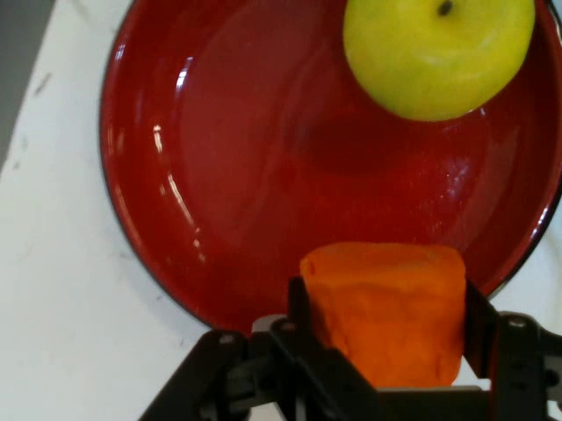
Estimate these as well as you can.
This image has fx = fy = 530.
Operator: Depth ordering question: the orange block at (385, 309) in front of the surface at (46, 196) relative to the camera?
Robot: yes
Operator: Would you say the surface at (407, 238) lies more than 14 cm from where the camera is?
Robot: yes
Operator: The surface at (369, 306) and the surface at (299, 107): which of them is farther from the lens?
Robot: the surface at (299, 107)
Operator: How far back from the lens is the surface at (414, 23)? [cm]
Robot: 23.8 cm
Operator: how far is it the orange block at (385, 309) to the surface at (299, 107)
[cm]
Robot: 17.5 cm
Operator: Estimate the camera's range to the surface at (214, 172). [cm]
Robot: 32.0 cm
Operator: Measure how far the surface at (407, 238) and the surface at (414, 23) are from each other. [cm]
Robot: 11.5 cm
Operator: What distance separates the surface at (61, 184) from the camera? [cm]
Robot: 34.7 cm
